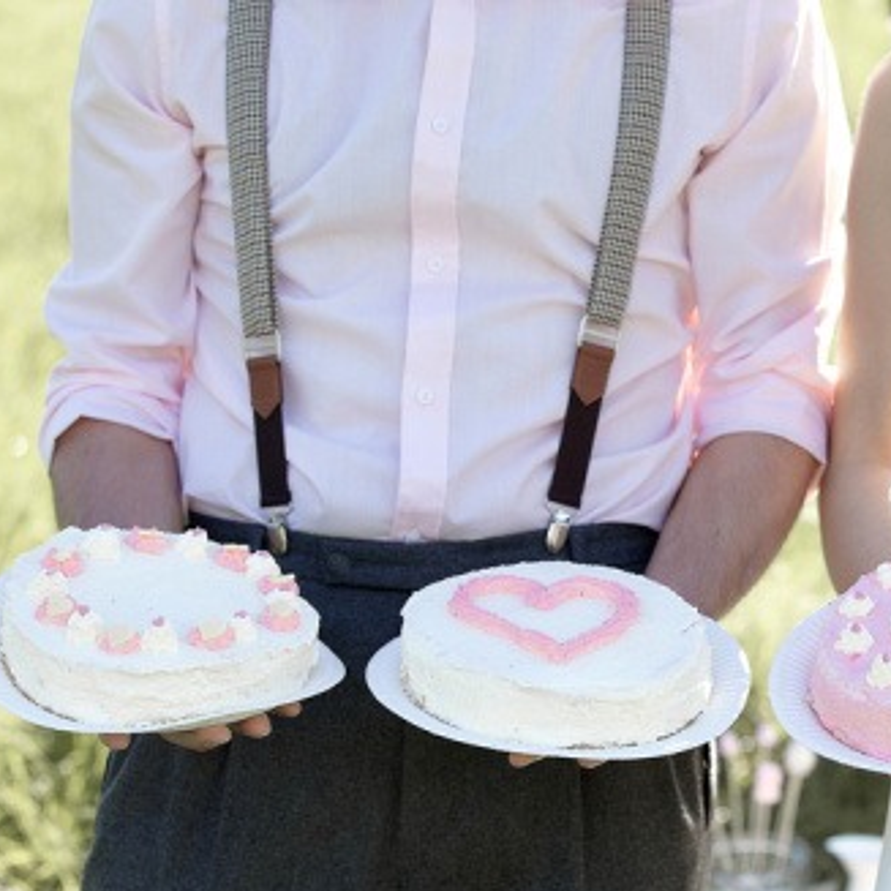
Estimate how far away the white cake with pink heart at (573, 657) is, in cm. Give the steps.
Endpoints: (400, 661), (713, 663)
Physical size ≈ 25.8 cm
Size in pixels = √((713 - 400)² + (663 - 661)²) = 313 px
Focal length ≈ 2620 px
Distance from the camera = focal length × physical size / size in pixels = 2620 × 25.8 / 313 = 216.0 cm
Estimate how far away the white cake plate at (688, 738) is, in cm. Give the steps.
Endpoints: (372, 695), (751, 676)
Physical size ≈ 31.5 cm
Size in pixels = √((751 - 372)² + (695 - 676)²) = 379 px
Distance from the camera = focal length × physical size / size in pixels = 2620 × 31.5 / 379 = 217.8 cm
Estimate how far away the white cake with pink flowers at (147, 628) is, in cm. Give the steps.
Endpoints: (1, 646), (332, 653)
Physical size ≈ 27.5 cm
Size in pixels = √((332 - 1)² + (653 - 646)²) = 331 px
Distance from the camera = focal length × physical size / size in pixels = 2620 × 27.5 / 331 = 217.7 cm
